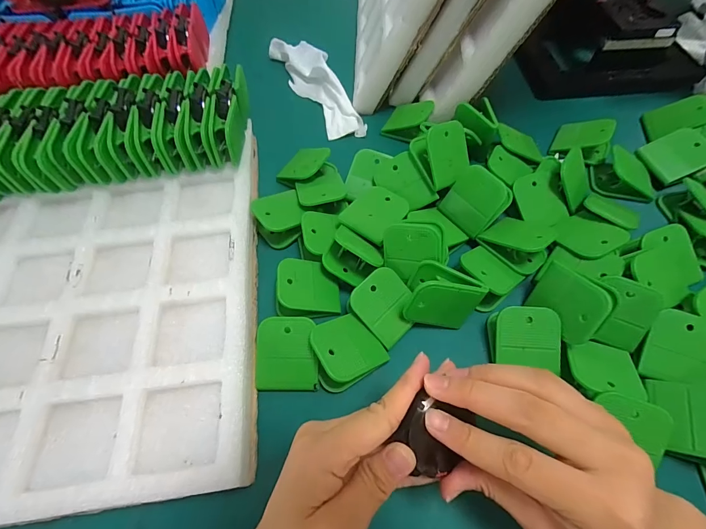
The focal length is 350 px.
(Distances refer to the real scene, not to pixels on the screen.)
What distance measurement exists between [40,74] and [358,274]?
40.2 centimetres

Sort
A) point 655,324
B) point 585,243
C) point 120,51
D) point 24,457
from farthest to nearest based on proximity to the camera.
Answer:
point 120,51
point 585,243
point 655,324
point 24,457

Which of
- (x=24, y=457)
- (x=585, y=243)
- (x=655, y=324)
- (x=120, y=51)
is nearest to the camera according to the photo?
(x=24, y=457)

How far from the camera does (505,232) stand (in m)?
0.320

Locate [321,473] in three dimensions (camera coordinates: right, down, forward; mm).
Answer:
(-15, 97, 164)

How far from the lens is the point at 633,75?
0.420m

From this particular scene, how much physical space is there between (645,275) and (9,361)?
0.486m

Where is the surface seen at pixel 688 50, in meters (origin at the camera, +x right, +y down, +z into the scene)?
(0.431, -0.275, 0.453)

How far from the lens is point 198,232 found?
0.321m

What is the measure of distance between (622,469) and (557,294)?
0.144m

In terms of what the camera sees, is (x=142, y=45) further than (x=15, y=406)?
Yes

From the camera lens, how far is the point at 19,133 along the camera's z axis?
0.317 meters

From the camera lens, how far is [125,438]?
0.233 metres

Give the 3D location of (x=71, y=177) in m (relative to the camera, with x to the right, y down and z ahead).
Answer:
(-0.262, -0.081, 0.328)

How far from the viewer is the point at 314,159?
0.363m

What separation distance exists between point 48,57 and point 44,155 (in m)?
0.154

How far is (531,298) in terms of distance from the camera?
0.964ft

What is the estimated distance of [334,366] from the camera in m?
0.254

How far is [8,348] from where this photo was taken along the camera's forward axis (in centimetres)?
26.7

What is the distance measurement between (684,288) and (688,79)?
0.330 meters

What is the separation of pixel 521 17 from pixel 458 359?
0.987 ft

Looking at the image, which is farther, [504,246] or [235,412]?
[504,246]

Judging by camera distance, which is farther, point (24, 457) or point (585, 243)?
point (585, 243)
